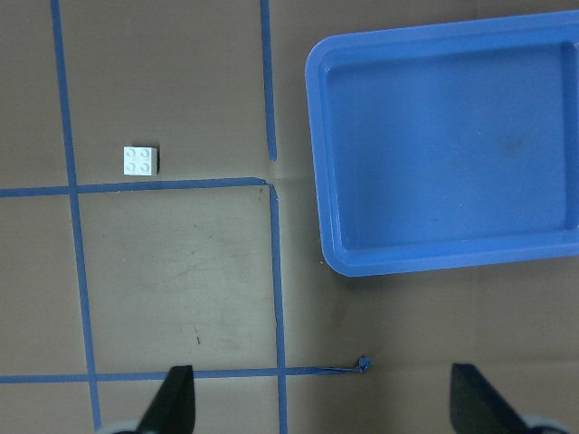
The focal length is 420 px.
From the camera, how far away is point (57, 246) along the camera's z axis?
51.1cm

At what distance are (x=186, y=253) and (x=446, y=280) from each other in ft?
1.039

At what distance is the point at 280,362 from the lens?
524mm

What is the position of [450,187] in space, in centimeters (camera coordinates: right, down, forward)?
(18.7, -3.7, 49.5)

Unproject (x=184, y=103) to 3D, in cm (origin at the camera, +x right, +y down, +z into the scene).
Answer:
(-12.6, -13.4, 48.9)

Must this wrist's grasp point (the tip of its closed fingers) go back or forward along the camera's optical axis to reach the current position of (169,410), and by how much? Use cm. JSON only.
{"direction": "back", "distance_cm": 4.4}

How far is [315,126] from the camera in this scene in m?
0.459

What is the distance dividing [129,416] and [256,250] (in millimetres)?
271

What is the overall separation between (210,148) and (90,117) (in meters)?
0.145

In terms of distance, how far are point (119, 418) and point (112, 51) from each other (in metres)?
0.452

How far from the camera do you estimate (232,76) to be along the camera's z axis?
1.590 feet

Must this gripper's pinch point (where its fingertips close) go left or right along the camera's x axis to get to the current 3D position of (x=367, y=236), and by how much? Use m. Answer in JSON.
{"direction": "right", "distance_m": 0.079}

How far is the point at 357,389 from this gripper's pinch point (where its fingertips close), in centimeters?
40.6

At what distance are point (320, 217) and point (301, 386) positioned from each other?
22.1 centimetres

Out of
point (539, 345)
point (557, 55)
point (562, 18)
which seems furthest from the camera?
point (539, 345)

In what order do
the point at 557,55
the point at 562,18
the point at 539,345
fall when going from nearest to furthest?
1. the point at 562,18
2. the point at 557,55
3. the point at 539,345

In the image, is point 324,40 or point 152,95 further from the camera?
point 152,95

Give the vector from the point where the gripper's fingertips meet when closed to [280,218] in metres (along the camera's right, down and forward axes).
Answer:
(-0.026, -0.058, 0.343)

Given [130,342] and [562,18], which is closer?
[562,18]

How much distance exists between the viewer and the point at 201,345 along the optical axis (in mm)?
523

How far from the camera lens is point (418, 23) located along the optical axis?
18.68 inches

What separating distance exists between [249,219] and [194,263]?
0.086m

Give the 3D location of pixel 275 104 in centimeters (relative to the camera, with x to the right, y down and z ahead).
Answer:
(-1.9, -13.3, 48.8)

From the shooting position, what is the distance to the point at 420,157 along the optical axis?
1.611 feet

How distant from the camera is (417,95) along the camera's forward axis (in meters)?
0.483

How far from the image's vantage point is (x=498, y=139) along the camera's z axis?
19.20 inches
